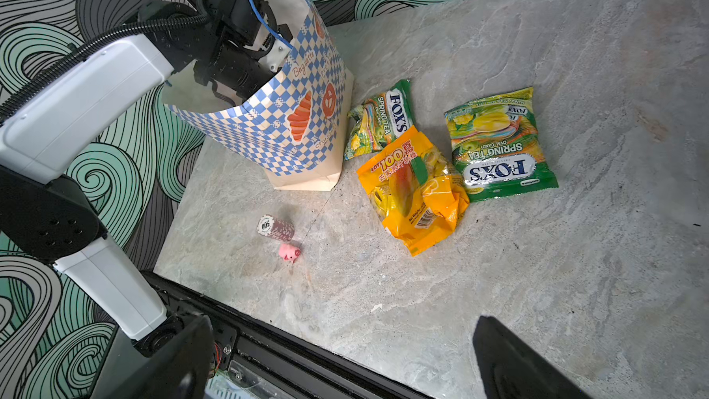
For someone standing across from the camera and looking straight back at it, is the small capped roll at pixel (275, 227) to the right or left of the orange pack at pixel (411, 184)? right
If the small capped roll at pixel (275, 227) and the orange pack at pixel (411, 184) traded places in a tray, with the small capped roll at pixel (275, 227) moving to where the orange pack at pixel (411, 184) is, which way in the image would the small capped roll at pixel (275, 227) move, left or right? right
